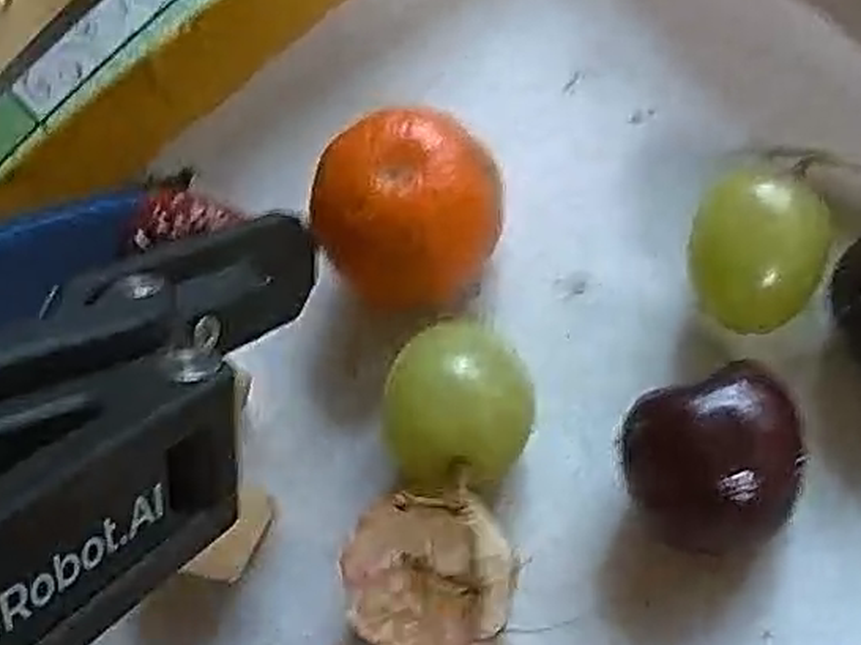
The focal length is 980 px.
**Seen from the camera, which direction should I sweep my arm to get from the green grape at 756,234 over to the orange at 406,205: left or right? Format: JSON**
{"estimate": "left"}

**Which direction, as seen by the camera, would carry the green grape at 756,234 toward the orange at 406,205 rather than away from it: left or right? Format: JSON**
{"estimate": "left"}

